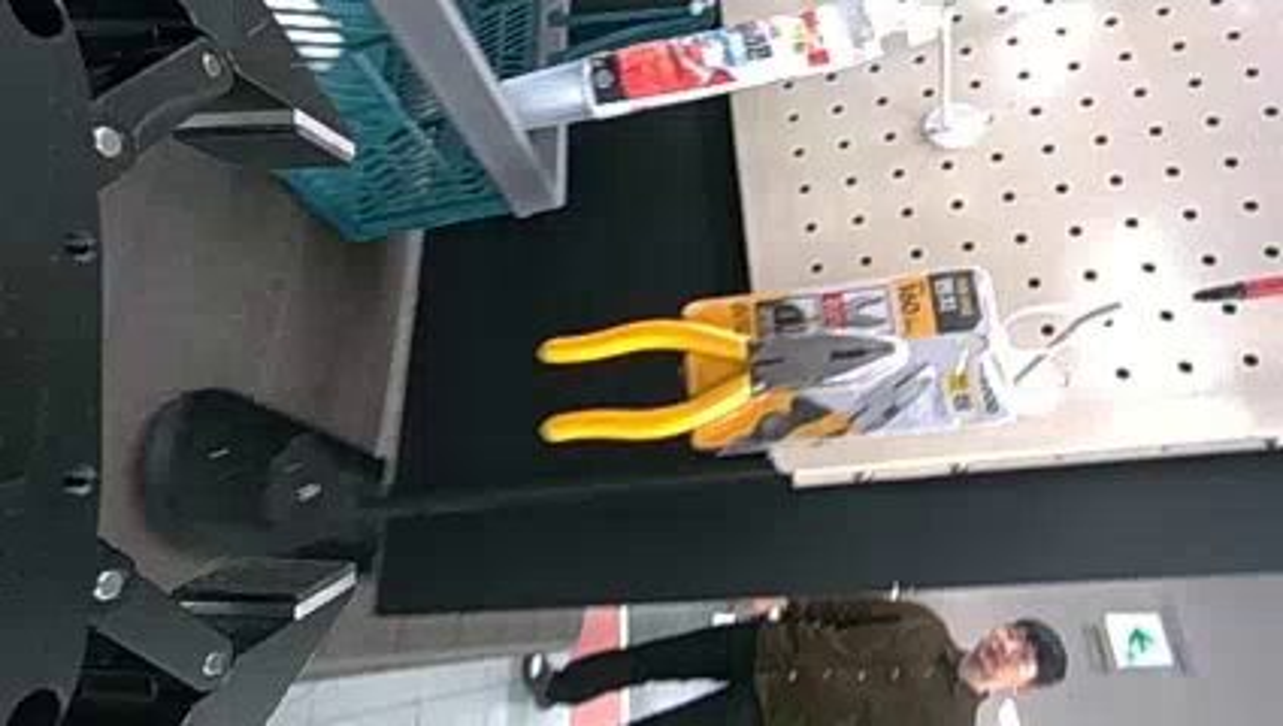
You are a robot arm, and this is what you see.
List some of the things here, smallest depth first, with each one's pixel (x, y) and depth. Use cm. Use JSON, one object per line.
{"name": "yellow handled pliers", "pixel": [788, 361], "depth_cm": 28.8}
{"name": "white sealant tube", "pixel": [839, 34], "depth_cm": 34.5}
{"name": "white pegboard", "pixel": [1133, 152], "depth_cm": 37.8}
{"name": "white pegboard hook", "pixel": [948, 125], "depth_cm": 40.6}
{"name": "teal plastic basket", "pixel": [413, 170], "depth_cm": 42.1}
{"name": "green exit sign", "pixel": [1139, 639], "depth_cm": 287.0}

